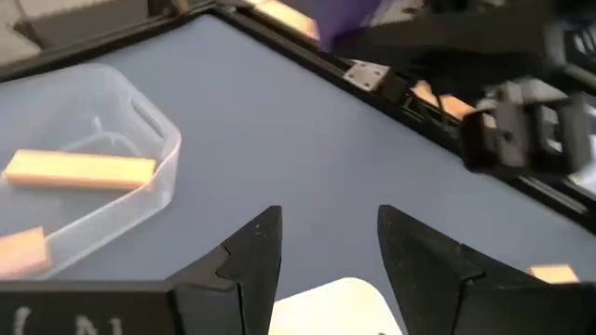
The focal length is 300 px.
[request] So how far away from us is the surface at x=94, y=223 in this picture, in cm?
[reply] I'd estimate 23.2 centimetres.
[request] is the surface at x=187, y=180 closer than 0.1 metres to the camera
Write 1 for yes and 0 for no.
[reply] 0
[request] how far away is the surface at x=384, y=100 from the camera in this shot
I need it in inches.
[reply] Roughly 19.6 inches.
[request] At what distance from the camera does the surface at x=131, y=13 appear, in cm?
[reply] It's roughly 48.9 centimetres from the lens.
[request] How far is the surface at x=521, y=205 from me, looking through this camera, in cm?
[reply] 44.4 centimetres.
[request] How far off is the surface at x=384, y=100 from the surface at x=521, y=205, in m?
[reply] Looks like 0.260 metres.
